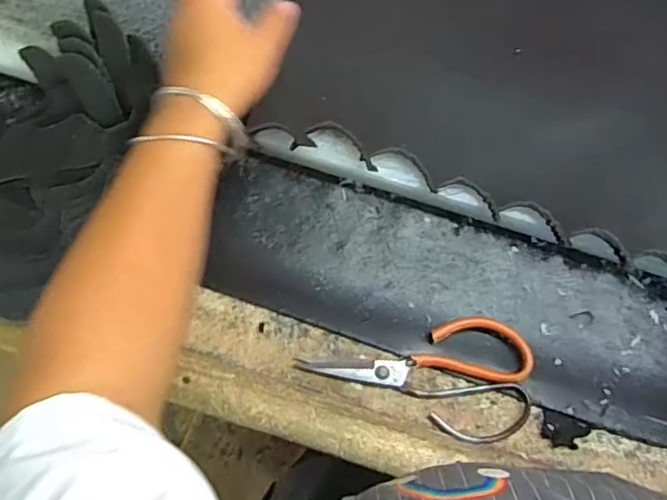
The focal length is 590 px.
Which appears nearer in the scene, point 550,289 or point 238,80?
point 238,80

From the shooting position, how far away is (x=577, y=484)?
321 millimetres

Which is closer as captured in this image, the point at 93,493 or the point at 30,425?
the point at 93,493

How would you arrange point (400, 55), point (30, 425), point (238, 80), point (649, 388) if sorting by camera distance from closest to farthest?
point (30, 425)
point (238, 80)
point (649, 388)
point (400, 55)

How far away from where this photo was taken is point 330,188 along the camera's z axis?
0.559m

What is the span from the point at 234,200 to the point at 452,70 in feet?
0.775

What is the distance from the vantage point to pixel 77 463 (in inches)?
10.59

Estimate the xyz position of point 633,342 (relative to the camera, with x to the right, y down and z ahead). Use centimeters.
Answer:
(26.3, 8.2, 51.8)

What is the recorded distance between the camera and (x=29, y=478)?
0.872 ft

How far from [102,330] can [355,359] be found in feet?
0.770

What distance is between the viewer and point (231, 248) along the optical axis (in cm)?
54.2

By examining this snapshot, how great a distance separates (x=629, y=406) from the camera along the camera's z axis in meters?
0.498

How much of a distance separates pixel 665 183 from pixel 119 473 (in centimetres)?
47.7

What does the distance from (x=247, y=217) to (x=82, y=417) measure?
0.934ft

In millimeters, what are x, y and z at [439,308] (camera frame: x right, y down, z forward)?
(95, 53, 529)

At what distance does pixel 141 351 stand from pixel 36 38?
37.4 cm

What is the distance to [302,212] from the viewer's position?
0.554 m

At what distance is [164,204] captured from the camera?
365 mm

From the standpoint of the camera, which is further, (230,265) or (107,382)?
(230,265)

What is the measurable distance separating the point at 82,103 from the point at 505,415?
0.462 meters

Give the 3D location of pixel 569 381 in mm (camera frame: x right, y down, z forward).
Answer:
(202, 113, 505)

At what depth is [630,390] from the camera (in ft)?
1.652

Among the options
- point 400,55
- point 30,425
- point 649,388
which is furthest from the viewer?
point 400,55
